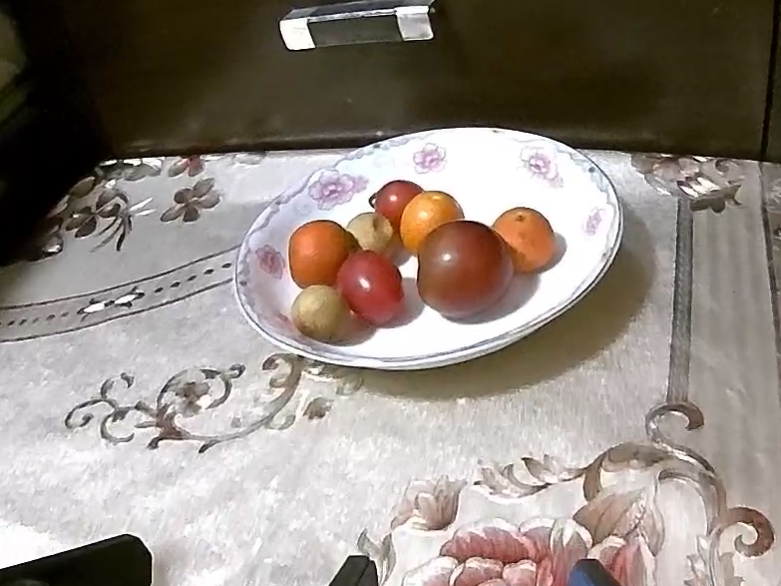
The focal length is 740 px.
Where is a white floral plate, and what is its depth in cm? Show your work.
Position in the image: (590, 213)
Edge pixels: (232, 292), (620, 208)
Size in the image = sqrt((620 - 232)**2 + (292 - 208)**2) = 397 px
Actual size ~ 17.7 cm
Distance from the camera = focal length * actual size / size in the image = 740 * 17.7 / 397 = 33.0 cm
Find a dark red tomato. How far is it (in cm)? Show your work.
Position in the image: (464, 270)
Edge pixels: (434, 309), (492, 228)
Size in the image = sqrt((492 - 434)**2 + (309 - 228)**2) = 100 px
Actual size ~ 4.2 cm
Distance from the camera = focal length * actual size / size in the image = 740 * 4.2 / 100 = 31.1 cm
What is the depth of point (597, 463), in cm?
26.8
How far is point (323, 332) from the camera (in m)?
0.305
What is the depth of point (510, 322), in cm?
31.4
